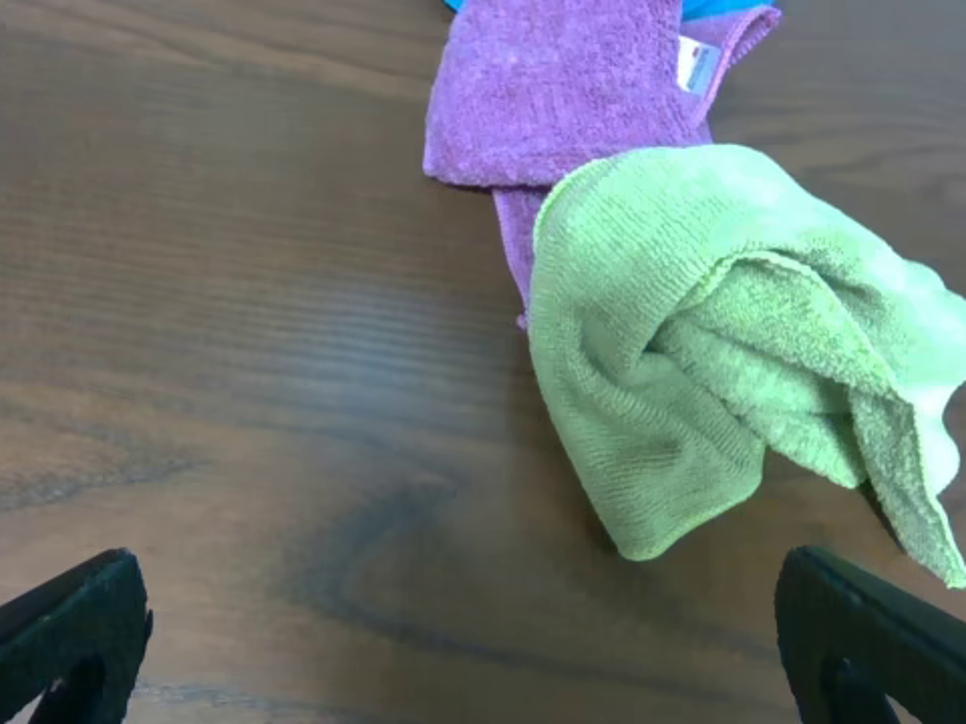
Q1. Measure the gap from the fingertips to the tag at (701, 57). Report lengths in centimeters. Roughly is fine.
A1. 28

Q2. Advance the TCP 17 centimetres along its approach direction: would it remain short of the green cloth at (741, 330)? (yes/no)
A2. No

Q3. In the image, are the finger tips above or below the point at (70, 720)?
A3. Above

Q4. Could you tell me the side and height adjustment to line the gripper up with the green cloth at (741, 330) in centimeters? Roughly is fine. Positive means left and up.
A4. (-8, 0)

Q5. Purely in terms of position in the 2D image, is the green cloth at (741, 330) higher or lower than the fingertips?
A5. Higher

